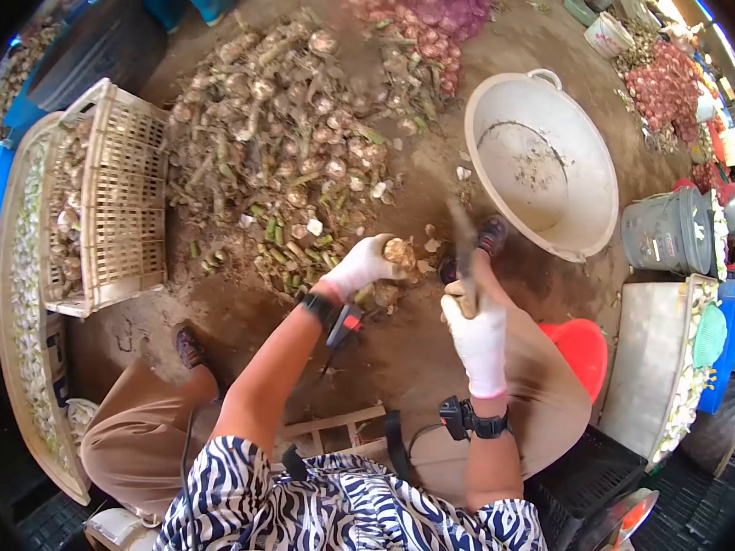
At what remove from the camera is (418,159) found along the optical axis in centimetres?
70.1

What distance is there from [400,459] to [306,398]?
1.100 feet

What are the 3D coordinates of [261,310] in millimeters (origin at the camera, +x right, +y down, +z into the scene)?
(-270, 87, 677)

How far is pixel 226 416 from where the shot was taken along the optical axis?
0.920ft

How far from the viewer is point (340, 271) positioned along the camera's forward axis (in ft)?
1.393

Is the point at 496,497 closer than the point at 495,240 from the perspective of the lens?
Yes

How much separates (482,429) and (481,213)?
1.895ft

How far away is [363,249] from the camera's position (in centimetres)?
43.9

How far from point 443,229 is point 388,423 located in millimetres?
489

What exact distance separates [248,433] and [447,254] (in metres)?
0.583

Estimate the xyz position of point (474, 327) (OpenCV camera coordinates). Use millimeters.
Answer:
(122, 59, 301)

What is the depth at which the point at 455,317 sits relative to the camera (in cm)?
31.6

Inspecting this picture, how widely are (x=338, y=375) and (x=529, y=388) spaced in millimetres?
455

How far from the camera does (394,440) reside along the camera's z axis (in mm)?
473

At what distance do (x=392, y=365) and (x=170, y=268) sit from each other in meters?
0.683

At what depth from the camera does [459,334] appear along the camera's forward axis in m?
0.310

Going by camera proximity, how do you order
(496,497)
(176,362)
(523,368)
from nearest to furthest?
(496,497) → (523,368) → (176,362)

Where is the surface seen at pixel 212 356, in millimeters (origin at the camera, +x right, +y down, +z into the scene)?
(-410, 210, 642)

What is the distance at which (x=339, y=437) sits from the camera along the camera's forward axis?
0.662 meters

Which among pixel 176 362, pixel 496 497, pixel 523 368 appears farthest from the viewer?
pixel 176 362

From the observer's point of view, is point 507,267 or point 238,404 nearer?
point 238,404

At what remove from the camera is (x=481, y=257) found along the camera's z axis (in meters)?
0.594
